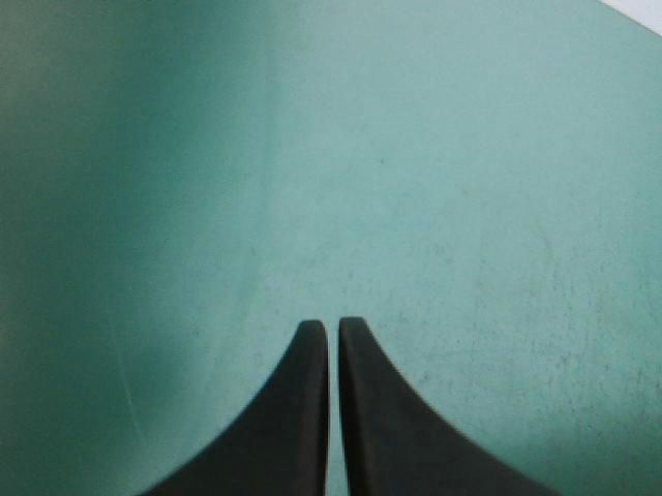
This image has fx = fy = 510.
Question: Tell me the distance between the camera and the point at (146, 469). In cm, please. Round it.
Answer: 25

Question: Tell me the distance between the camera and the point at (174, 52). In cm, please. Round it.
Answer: 32

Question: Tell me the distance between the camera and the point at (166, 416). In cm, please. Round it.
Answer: 26

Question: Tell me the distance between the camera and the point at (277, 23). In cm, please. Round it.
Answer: 35

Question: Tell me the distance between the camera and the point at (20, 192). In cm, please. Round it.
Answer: 26

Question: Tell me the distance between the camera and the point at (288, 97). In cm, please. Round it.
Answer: 34

